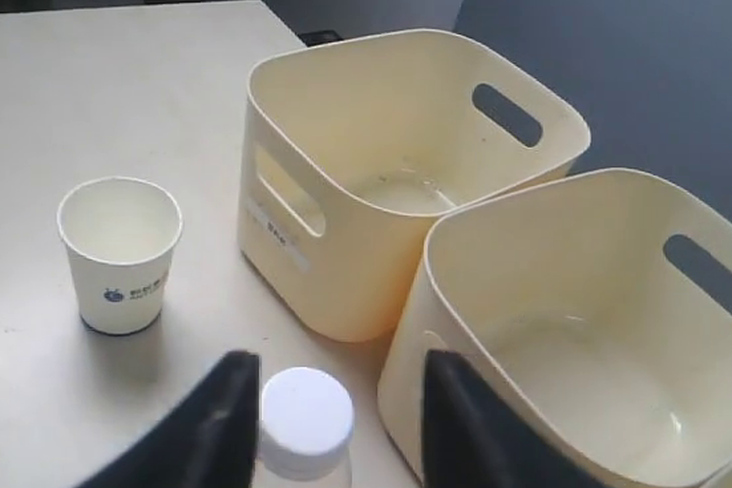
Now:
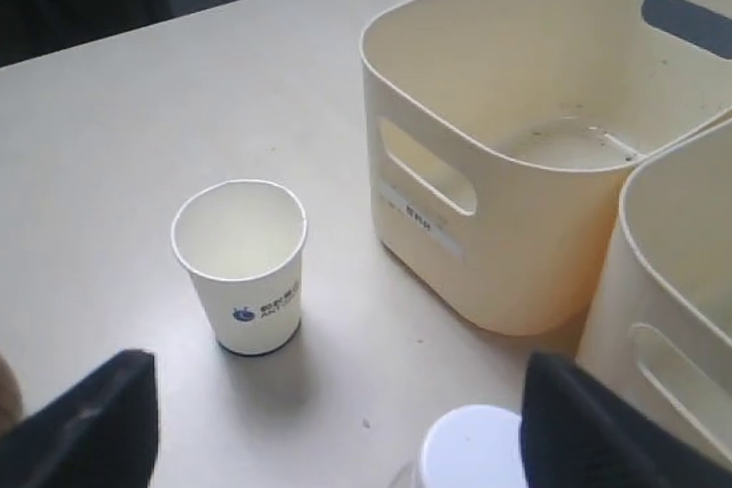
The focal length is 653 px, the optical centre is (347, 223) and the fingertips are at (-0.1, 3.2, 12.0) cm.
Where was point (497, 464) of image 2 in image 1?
[318, 408]
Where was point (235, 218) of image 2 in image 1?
[117, 210]
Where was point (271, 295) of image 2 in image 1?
[142, 282]
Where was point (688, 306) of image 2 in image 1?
[469, 332]
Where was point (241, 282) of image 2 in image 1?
[117, 266]
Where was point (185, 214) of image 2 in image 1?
[71, 200]
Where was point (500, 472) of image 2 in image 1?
[320, 413]
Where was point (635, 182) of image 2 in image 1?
[439, 229]
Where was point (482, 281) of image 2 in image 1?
[322, 292]
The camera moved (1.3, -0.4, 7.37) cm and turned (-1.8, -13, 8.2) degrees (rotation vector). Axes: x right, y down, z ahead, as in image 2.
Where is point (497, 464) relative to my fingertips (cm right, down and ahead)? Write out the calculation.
Match in image 1: (318, 408)
Lens distortion: small
With the camera's turn undone = (318, 408) rotated by (1.8, 13, -8.2) degrees = (492, 381)
Disparity in y = 381 - 464 = -83 px
Pixels from centre = 381 - 223 = 158 px
Depth = (focal length * move down - pixels from centre * move ahead) / disparity = (653 * (-0.4) - 158 * 7.37) / (-83) = (-261.2 - 1164.46) / (-83) = -1425.66 / (-83) = 17.2 cm
Right of the camera = (x - centre x) * depth / focal length = (497 - 347) * 17.2 / 653 = 4.0 cm
Down from the camera = (y - centre y) * depth / focal length = (464 - 223) * 17.2 / 653 = 6.3 cm
Offset = (right, down, depth) - fingertips = (4.0, 6.3, 17.2) - (-0.1, 3.2, 12.0) = (4.1, 3.1, 5.2) cm
Between the fingers? no
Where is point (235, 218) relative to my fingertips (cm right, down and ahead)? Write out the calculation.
Match in image 1: (117, 210)
Lens distortion: small
With the camera's turn undone = (117, 210) rotated by (1.8, 13, -8.2) degrees = (272, 212)
Disparity in x = 272 - 235 = 37 px
Pixels from centre = 272 - 347 = -75 px
Depth = (focal length * move right - pixels from centre * move ahead) / disparity = (653 * 1.3 - (-75) * 7.37) / 37 = (848.9 - (-552.75)) / 37 = 1401.65 / 37 = 37.9 cm
Right of the camera = (x - centre x) * depth / focal length = (235 - 347) * 37.9 / 653 = -6.5 cm
Down from the camera = (y - centre y) * depth / focal length = (218 - 223) * 37.9 / 653 = -0.3 cm
Offset = (right, down, depth) - fingertips = (-6.5, -0.3, 37.9) - (-0.1, 3.2, 12.0) = (-6.4, -3.5, 25.9) cm
Between the fingers? no
